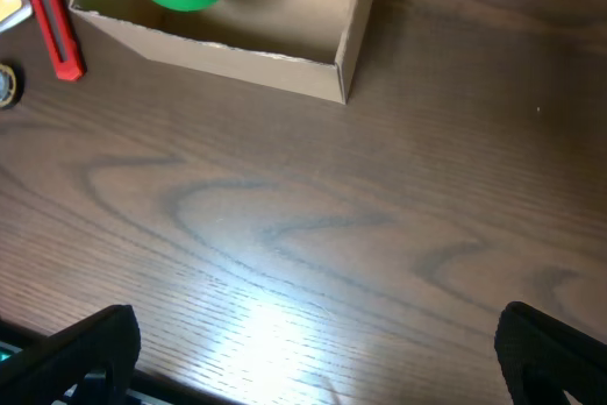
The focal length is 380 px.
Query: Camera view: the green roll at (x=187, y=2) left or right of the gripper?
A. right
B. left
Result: B
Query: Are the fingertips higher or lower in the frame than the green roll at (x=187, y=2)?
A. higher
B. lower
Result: B
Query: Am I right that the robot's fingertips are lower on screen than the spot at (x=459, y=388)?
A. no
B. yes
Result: A
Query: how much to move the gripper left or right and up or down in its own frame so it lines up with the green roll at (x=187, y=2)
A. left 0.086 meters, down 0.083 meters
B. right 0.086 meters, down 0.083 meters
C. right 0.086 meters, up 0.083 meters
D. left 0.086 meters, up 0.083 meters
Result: D
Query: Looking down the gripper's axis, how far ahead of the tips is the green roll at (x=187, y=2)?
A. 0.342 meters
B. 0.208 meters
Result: B
